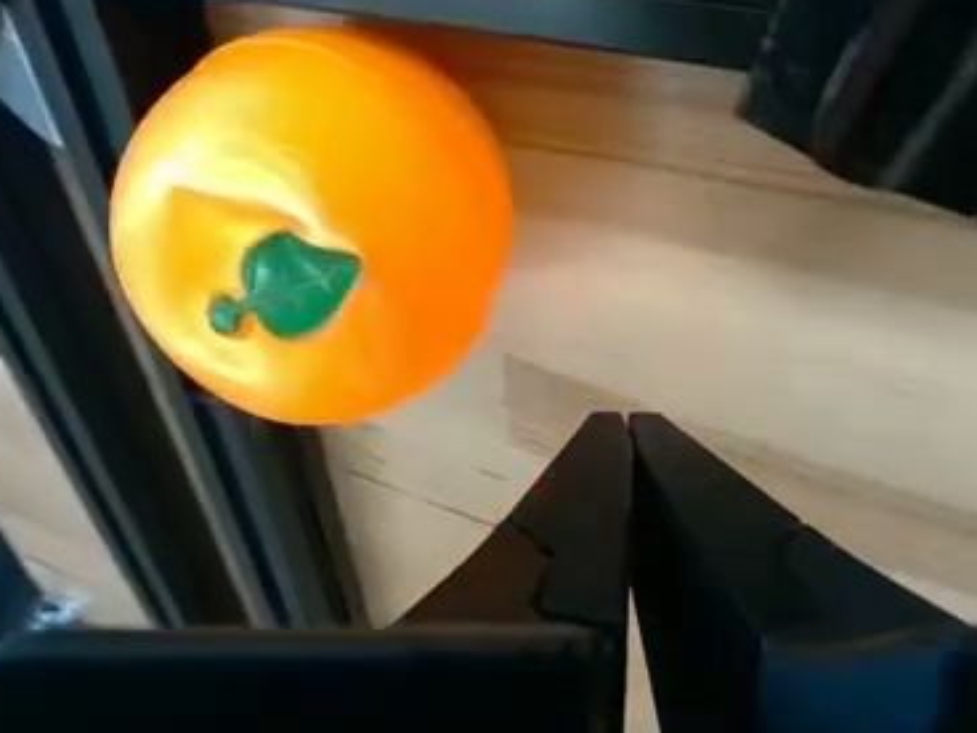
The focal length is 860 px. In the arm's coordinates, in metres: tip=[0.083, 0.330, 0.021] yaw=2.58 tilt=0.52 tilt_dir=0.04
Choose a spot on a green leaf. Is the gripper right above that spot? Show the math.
Green leaf: at (298, 274)
Where the gripper would land: (714, 323)
Error right in the image ≈ -0.037 m
Error up in the image ≈ 0.026 m
Image right, in the arm's axes = (cos(yaw), sin(yaw)) = (cos(2.58), sin(2.58)) = (-0.846, 0.533)
Image up, in the arm's axes = (-sin(yaw), cos(yaw)) = (-0.533, -0.846)
Move = error right * image right + error up * image up = -0.037 * (-0.846, 0.533) + 0.026 * (-0.533, -0.846) = (0.017, -0.042) m
Target = tip + move = (0.083, 0.330) + (0.017, -0.042) = (0.100, 0.288) m
Distance to move = sqrt(0.017^2 + (-0.042)^2) = 0.045 m
Lined up (within 0.02 m)? 0.045 >= 0.02, so no
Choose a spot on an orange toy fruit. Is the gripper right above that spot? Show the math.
Orange toy fruit: at (309, 189)
Where the gripper would land: (714, 323)
Error right in the image ≈ -0.036 m
Error up in the image ≈ 0.036 m
Image right, in the arm's axes = (cos(yaw), sin(yaw)) = (cos(2.58), sin(2.58)) = (-0.846, 0.533)
Image up, in the arm's axes = (-sin(yaw), cos(yaw)) = (-0.533, -0.846)
Move = error right * image right + error up * image up = -0.036 * (-0.846, 0.533) + 0.036 * (-0.533, -0.846) = (0.011, -0.050) m
Target = tip + move = (0.083, 0.330) + (0.011, -0.050) = (0.094, 0.280) m
Distance to move = sqrt(0.011^2 + (-0.050)^2) = 0.051 m
Lined up (within 0.02 m)? 0.051 >= 0.02, so no
